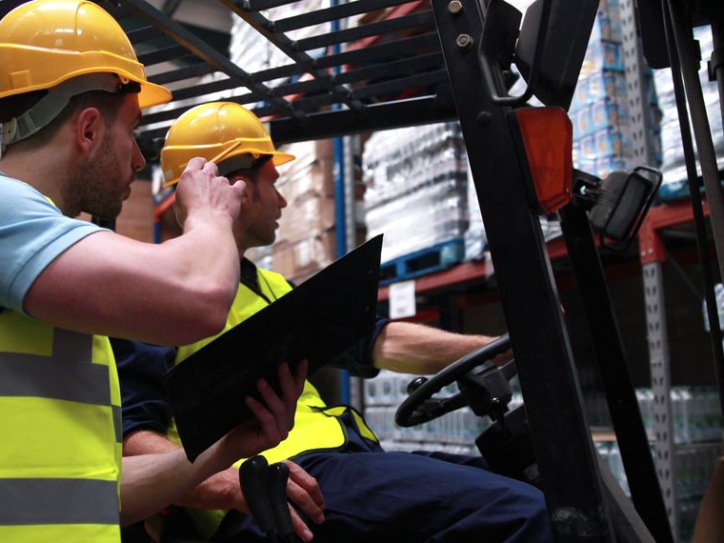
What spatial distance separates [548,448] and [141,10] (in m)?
1.05

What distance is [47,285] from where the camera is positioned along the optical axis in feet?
4.04

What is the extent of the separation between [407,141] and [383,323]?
2.44 meters

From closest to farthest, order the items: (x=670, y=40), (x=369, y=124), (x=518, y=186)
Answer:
(x=518, y=186) < (x=670, y=40) < (x=369, y=124)

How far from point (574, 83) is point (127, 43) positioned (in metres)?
0.82

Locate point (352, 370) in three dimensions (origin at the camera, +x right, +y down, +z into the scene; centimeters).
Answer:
(-3, 30, 269)

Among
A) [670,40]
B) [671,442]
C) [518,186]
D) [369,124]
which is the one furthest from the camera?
[671,442]

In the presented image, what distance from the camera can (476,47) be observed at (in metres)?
1.32

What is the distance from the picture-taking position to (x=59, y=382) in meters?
1.36

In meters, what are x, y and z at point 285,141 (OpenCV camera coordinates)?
(-0.21, -0.35, 2.33)

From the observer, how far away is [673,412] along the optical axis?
3.95 m

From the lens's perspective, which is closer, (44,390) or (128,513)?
(44,390)

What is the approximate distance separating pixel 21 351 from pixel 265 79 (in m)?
0.91

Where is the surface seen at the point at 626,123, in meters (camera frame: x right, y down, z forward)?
(1.16, -0.65, 3.92)

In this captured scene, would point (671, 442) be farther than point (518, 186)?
Yes

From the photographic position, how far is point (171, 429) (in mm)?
2102

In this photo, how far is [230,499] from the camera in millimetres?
1766

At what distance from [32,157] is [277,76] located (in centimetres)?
60

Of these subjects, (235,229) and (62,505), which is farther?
(235,229)

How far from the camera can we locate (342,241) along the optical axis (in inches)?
219

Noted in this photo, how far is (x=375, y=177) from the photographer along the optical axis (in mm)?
5287

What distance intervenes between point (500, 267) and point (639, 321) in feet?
16.8

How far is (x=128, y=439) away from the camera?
197cm
